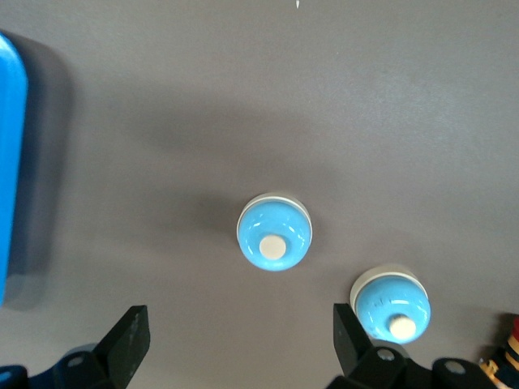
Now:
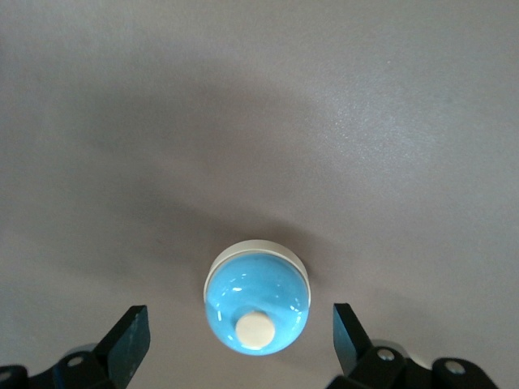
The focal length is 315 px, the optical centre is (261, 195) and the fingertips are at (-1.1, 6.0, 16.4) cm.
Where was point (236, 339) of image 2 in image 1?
[260, 253]
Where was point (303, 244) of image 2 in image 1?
[306, 197]
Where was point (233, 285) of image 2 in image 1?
[255, 221]
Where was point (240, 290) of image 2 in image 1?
[260, 223]
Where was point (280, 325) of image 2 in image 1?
[290, 244]
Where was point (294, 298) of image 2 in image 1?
[299, 229]
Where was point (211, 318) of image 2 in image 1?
[243, 246]
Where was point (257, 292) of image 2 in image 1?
[272, 224]
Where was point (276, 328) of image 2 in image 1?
[288, 246]
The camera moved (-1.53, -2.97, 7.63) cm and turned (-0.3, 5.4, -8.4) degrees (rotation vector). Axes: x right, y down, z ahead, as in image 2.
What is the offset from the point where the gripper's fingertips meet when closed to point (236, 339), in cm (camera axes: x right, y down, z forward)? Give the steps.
Match in image 1: (260, 253)
Lens distortion: small
Without the rotation = (260, 253) rotated by (0.3, -5.4, 8.4) degrees = (222, 249)
Parallax in y = 249 - 339 = -90 px
Pixels from centre = 249 - 195 = 54 px
Depth = (focal length * move down - pixels from centre * move ahead) / parallax = (315 * (-2.97) - 54 * 7.63) / (-90) = (-935.55 - 412.02) / (-90) = -1347.57 / (-90) = 15.0 cm
Right of the camera = (x - centre x) * depth / focal length = (236 - 261) * 15.0 / 315 = -1.2 cm
Down from the camera = (y - centre y) * depth / focal length = (339 - 195) * 15.0 / 315 = 6.9 cm
Offset = (right, down, depth) - fingertips = (-1.2, 6.9, 15.0) - (-1.1, 6.0, 16.4) = (-0.1, 0.9, -1.4) cm
Between the fingers? yes
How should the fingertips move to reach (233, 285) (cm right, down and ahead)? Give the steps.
Match in image 1: (255, 221)
Lens distortion: small
Without the rotation = (255, 221) rotated by (0.3, -5.4, 8.4) degrees = (222, 216)
Parallax in y = 216 - 285 = -69 px
Pixels from centre = 216 - 195 = 21 px
Depth = (focal length * move down - pixels from centre * move ahead) / parallax = (315 * (-2.97) - 21 * 7.63) / (-69) = (-935.55 - 160.23) / (-69) = -1095.78 / (-69) = 15.9 cm
Right of the camera = (x - centre x) * depth / focal length = (233 - 261) * 15.9 / 315 = -1.4 cm
Down from the camera = (y - centre y) * depth / focal length = (285 - 195) * 15.9 / 315 = 4.5 cm
Offset = (right, down, depth) - fingertips = (-1.4, 4.5, 15.9) - (-1.1, 6.0, 16.4) = (-0.3, -1.5, -0.5) cm
Between the fingers? maybe
